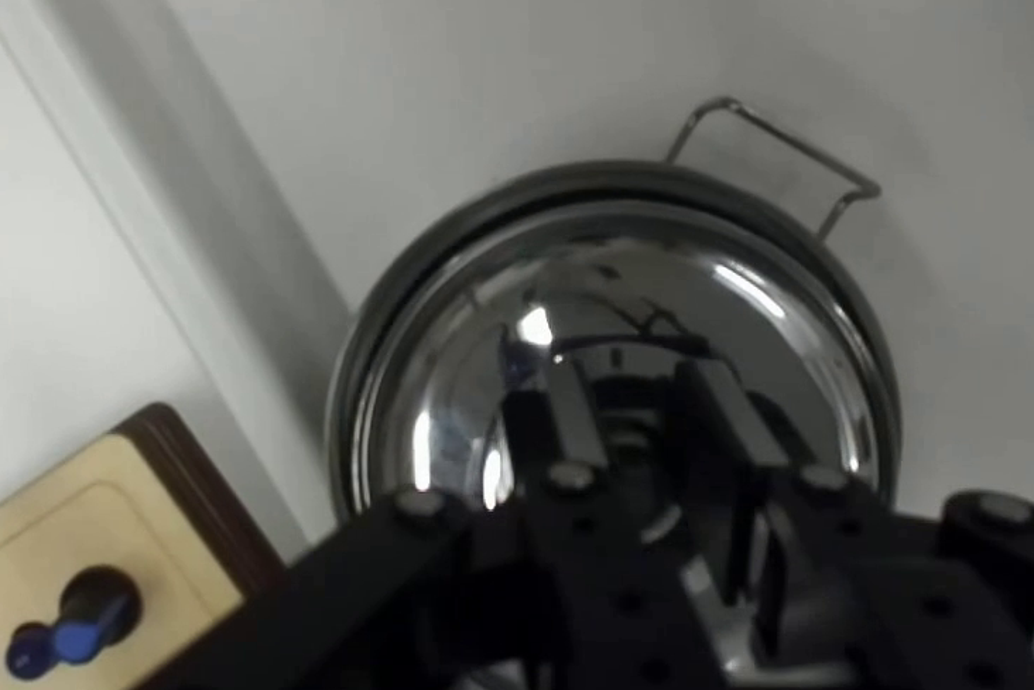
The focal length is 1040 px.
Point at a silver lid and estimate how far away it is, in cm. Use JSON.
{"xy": [616, 266], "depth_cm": 18.0}
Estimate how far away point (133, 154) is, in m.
0.20
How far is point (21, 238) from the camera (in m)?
0.23
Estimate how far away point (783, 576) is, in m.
0.13
